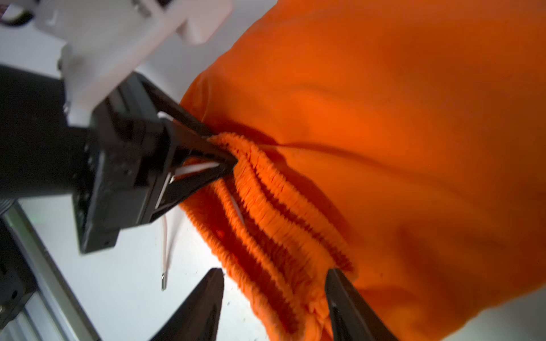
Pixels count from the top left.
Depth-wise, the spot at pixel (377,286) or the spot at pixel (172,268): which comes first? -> the spot at pixel (377,286)
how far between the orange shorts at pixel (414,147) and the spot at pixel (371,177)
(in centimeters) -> approximately 4 cm
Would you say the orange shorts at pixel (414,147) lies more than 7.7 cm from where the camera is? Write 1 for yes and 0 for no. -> 1
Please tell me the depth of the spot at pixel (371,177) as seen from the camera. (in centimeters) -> approximately 15 cm
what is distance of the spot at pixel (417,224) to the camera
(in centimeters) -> approximately 14 cm
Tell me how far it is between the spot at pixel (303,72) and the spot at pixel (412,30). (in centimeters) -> approximately 9 cm
